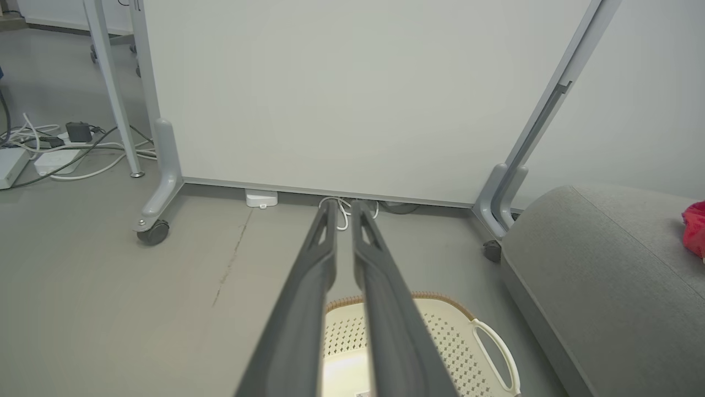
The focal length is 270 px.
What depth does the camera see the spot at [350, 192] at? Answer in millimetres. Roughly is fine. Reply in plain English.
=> Close to 841 mm.
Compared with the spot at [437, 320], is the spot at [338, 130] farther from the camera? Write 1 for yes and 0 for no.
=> 1
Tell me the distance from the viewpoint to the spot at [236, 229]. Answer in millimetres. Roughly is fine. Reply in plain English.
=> It's roughly 731 mm from the lens.
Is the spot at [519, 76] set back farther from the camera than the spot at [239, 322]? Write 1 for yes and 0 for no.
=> 1
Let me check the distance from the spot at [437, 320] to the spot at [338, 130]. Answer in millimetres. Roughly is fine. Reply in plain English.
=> About 499 mm, straight-line.
